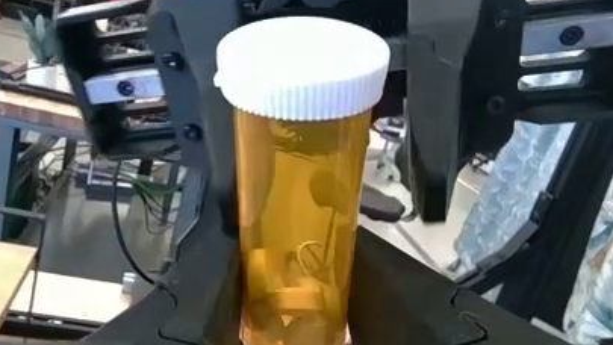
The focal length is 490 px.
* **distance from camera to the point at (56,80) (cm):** 156.5
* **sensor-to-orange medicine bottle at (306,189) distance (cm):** 8.1
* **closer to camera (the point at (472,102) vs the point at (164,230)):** point at (472,102)
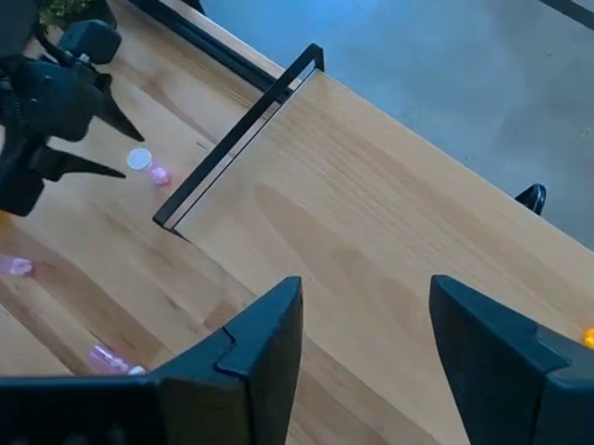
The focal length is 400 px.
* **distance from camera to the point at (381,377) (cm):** 30.3
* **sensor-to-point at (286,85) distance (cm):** 34.3
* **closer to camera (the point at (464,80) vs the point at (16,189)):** point at (16,189)
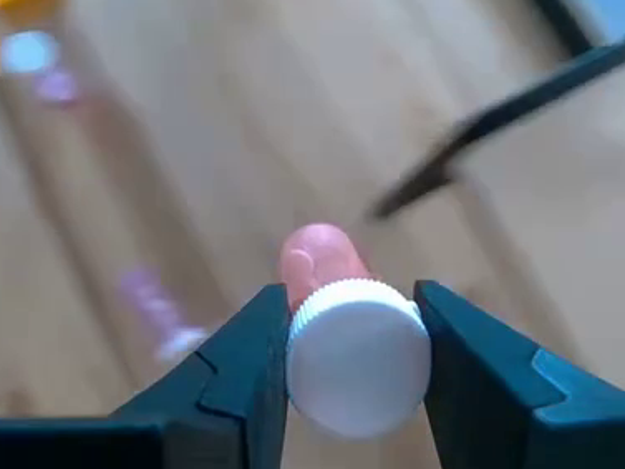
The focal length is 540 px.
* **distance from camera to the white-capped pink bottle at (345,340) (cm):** 9.0
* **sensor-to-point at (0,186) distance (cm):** 36.8
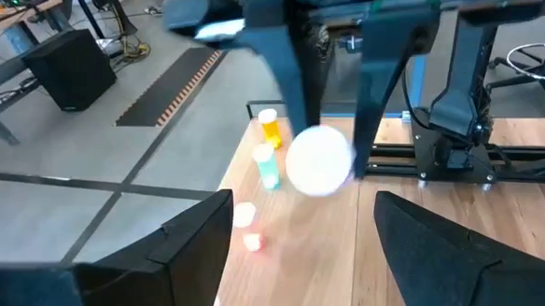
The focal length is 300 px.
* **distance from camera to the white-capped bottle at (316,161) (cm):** 13.4
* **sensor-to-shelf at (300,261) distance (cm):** 33.0
